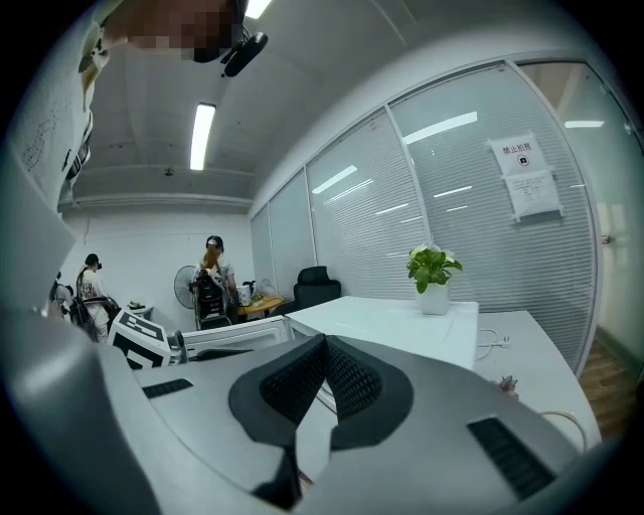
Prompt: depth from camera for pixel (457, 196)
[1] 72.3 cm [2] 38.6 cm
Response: 1

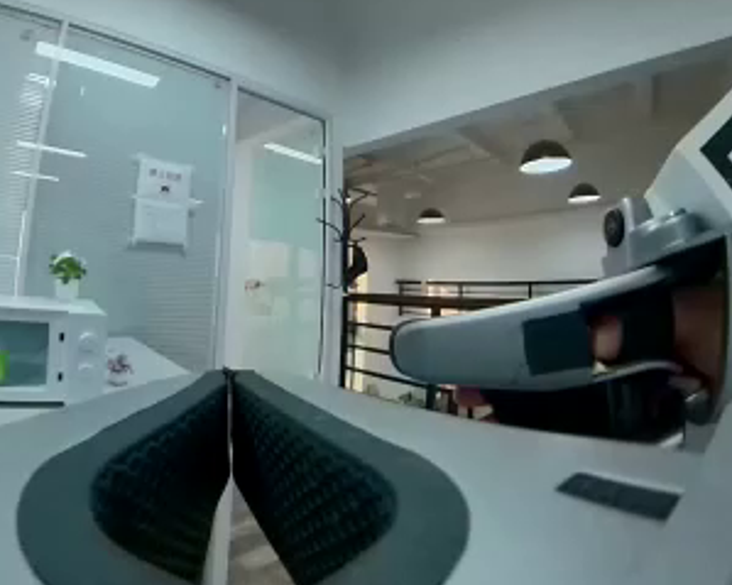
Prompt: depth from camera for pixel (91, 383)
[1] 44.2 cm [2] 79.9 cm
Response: 2

